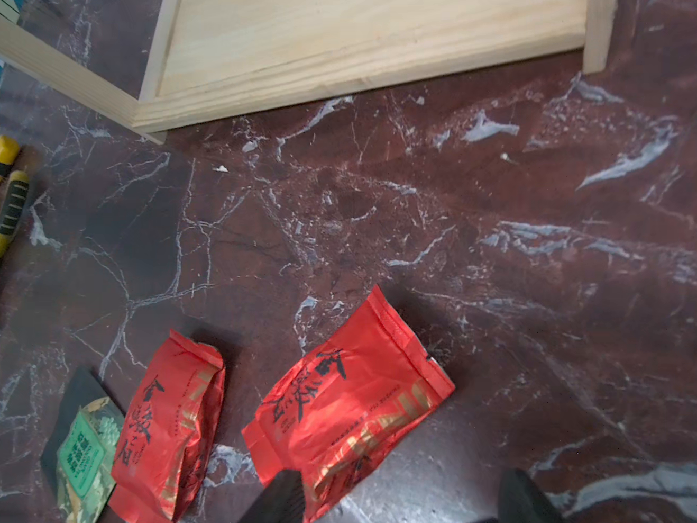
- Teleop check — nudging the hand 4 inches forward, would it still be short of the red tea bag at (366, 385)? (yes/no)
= No
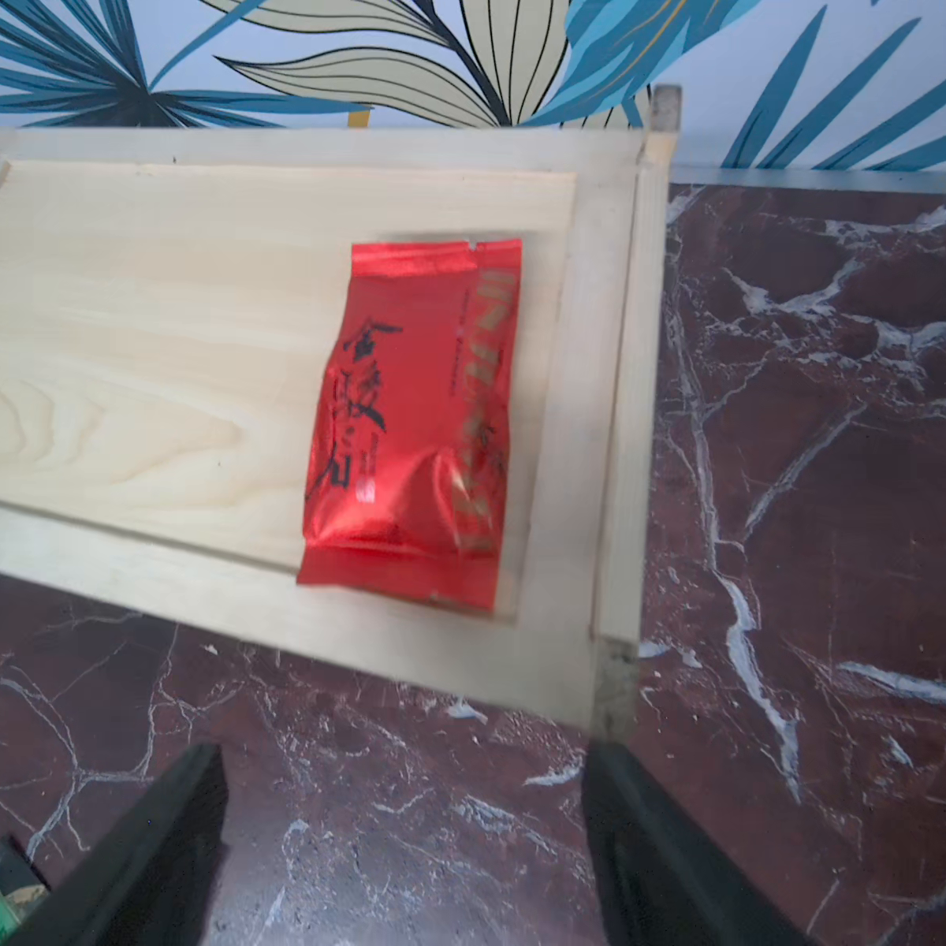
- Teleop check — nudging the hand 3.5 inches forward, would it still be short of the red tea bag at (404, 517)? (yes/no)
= No
